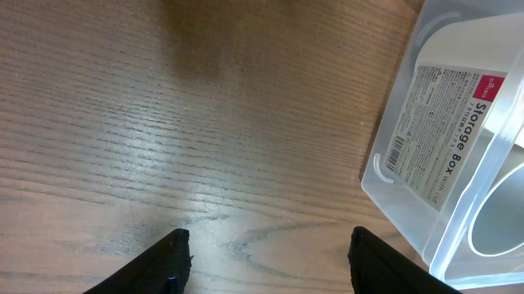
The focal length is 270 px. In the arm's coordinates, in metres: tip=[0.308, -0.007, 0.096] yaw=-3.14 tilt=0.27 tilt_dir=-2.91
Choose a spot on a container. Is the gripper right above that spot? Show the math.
Container: at (443, 180)
Spot straight below the gripper: (226, 139)
Offset right in the picture ≈ 0.107 m
Offset up in the picture ≈ -0.002 m
Picture right, in the arm's axes = (cos(yaw), sin(yaw)) = (cos(-3.14), sin(-3.14)) = (-1.000, -0.002)
Picture up, in the arm's axes = (-sin(yaw), cos(yaw)) = (0.002, -1.000)
Move = offset right × picture right + offset up × picture up = 0.107 × (-1.000, -0.002) + (-0.002) × (0.002, -1.000) = (-0.107, 0.002) m
Target = tip + move = (0.308, -0.007) + (-0.107, 0.002) = (0.201, -0.005) m
Length of the move = √((-0.107)² + 0.002²) = 0.107 m
Lined up (within 0.02 m)? 0.107 ≥ 0.02, so no
